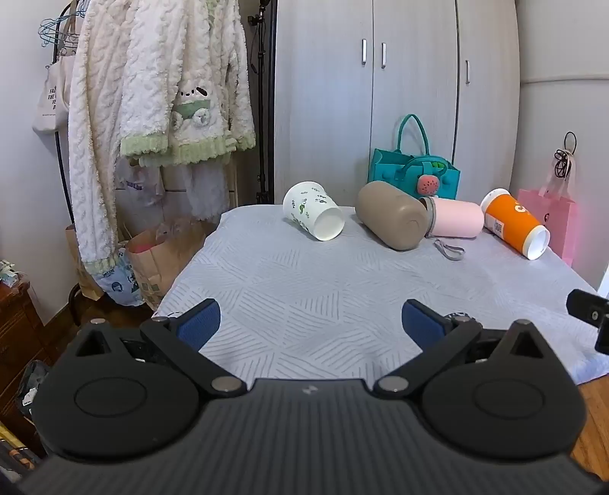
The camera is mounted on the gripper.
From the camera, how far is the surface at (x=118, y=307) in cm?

roughly 114.5 cm

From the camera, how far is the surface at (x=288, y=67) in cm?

roughly 84.4 cm

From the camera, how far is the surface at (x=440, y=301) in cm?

roughly 27.0 cm

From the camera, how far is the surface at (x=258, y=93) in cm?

roughly 109.9 cm

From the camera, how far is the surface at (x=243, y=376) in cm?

roughly 18.2 cm

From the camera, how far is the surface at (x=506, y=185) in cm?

roughly 103.2 cm

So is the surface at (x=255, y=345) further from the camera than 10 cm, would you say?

yep

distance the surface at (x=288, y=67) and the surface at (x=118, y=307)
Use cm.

roughly 130.2 cm

